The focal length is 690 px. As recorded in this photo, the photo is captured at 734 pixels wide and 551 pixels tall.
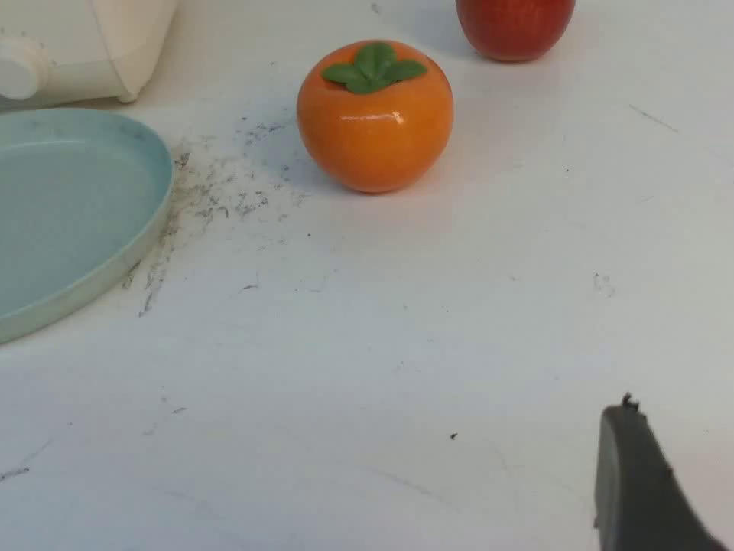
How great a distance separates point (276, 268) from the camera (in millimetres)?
347

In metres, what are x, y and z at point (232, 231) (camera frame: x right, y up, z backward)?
(-0.070, 0.023, -0.371)

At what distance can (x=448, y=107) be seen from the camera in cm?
37.0

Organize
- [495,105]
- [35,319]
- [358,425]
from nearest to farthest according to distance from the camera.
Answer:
[358,425]
[35,319]
[495,105]

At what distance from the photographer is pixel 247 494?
0.840 feet

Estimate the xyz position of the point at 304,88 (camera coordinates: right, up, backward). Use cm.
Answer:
(-3.2, 9.8, -36.8)

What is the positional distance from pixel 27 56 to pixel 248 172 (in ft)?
0.485

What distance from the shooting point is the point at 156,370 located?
0.304m

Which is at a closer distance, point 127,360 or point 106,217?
point 127,360

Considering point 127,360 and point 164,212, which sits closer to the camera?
point 127,360

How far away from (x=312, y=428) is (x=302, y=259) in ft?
0.336

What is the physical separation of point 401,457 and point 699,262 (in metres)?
0.177

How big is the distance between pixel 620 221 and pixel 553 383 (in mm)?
116

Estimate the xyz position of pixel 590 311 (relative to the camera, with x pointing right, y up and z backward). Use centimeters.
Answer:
(10.1, -1.6, -30.7)

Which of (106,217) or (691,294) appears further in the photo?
(106,217)

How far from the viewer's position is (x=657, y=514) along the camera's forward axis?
3.29 inches

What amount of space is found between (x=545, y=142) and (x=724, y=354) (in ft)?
0.577

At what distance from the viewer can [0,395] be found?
302 millimetres

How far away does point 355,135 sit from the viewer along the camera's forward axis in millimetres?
350

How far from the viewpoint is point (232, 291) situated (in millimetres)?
337

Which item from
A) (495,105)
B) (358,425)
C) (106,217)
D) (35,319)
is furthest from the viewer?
(495,105)

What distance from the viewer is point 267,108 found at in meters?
0.464

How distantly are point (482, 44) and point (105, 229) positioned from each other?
0.270 metres
